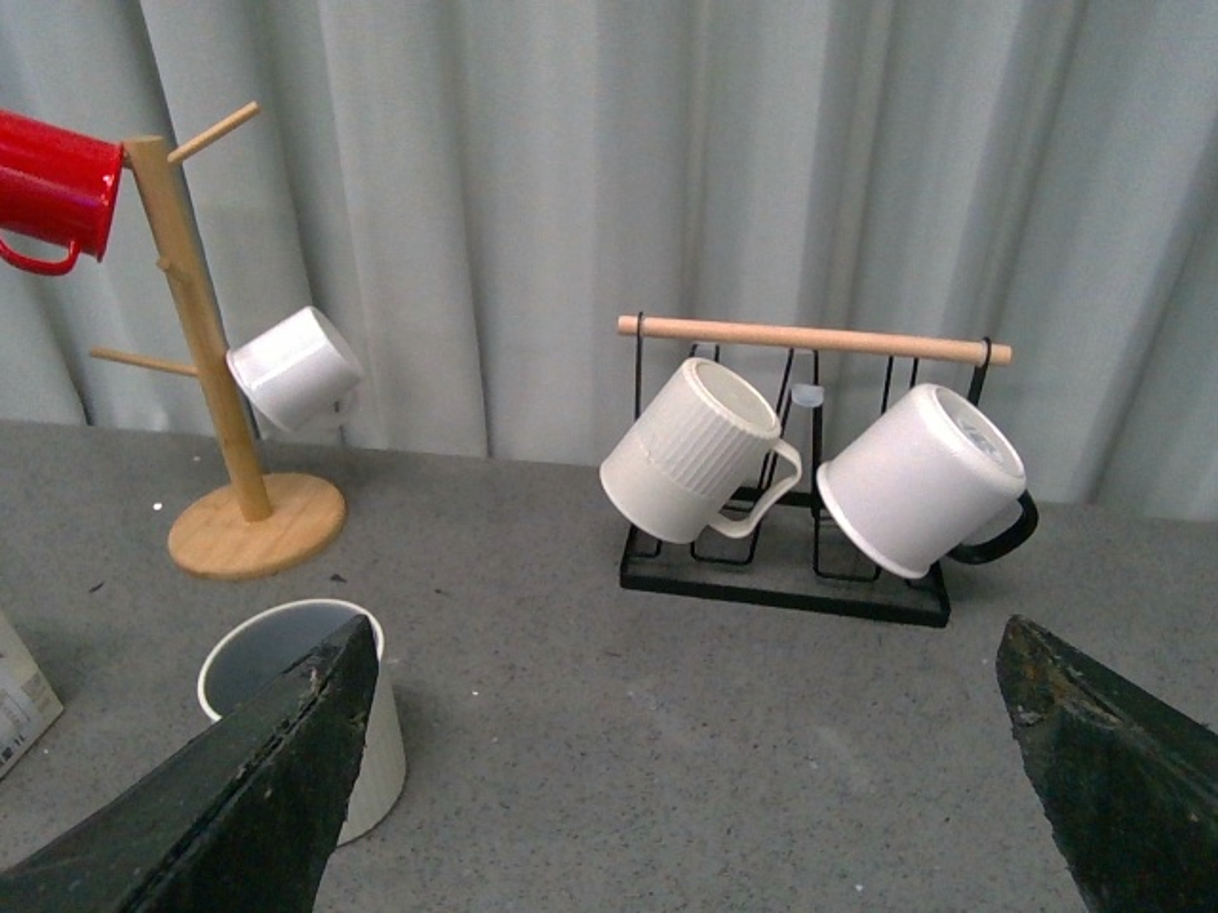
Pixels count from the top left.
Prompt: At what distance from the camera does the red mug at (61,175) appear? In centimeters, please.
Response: 41.4 centimeters

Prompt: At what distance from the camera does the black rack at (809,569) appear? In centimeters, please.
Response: 55.5 centimeters

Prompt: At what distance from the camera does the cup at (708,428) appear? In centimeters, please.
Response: 44.9 centimeters

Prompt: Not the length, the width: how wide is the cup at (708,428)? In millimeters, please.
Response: 106 millimeters

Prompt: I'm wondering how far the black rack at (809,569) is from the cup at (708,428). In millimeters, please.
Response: 169 millimeters

